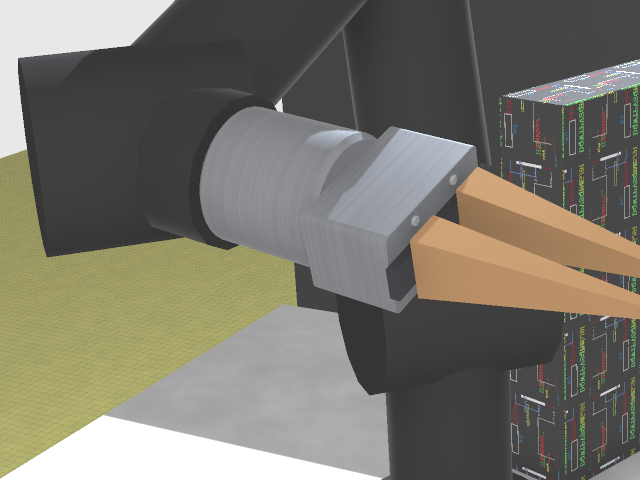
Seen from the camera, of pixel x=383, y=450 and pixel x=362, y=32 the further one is pixel x=383, y=450.
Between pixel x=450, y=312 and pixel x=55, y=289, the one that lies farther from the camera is pixel x=55, y=289.
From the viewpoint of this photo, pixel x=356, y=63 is 82 cm away.
